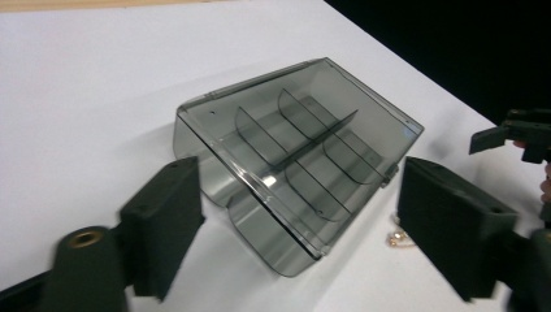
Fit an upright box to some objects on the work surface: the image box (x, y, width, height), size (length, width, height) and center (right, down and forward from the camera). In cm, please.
1. clear gray plastic box: [174, 58, 250, 218]; [18.6, 12.9, 4.8]; [3.0, -1.1, 23.9] cm

